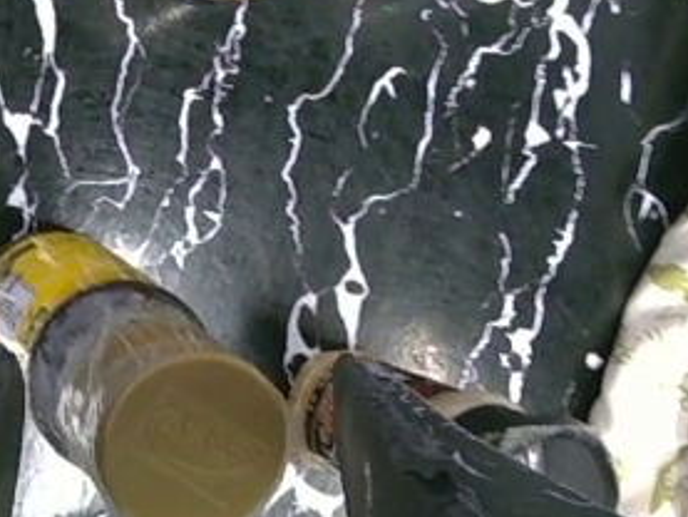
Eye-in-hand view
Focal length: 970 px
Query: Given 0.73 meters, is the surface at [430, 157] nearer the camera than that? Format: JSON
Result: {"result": true}
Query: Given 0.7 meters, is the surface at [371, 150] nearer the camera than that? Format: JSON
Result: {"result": true}
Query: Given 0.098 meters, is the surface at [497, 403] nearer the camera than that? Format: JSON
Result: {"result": false}
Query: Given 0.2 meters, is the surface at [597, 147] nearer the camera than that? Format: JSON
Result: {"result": false}
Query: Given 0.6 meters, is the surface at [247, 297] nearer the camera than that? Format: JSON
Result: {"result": true}
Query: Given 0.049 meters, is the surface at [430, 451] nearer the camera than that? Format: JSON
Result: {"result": false}
